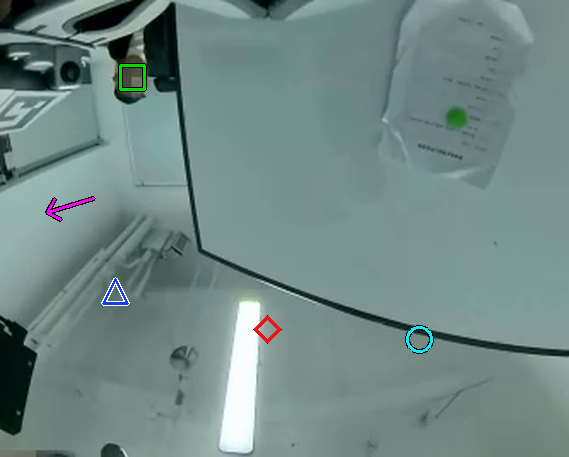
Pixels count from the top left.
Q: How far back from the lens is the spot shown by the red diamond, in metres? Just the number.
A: 2.9
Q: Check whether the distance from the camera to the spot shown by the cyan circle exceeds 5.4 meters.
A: no
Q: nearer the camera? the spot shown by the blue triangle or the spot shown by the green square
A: spot shown by the green square
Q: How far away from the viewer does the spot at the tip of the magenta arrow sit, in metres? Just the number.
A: 2.1
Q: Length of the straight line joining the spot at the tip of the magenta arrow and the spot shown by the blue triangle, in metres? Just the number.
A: 1.1
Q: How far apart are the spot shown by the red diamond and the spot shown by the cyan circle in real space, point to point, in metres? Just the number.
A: 1.6
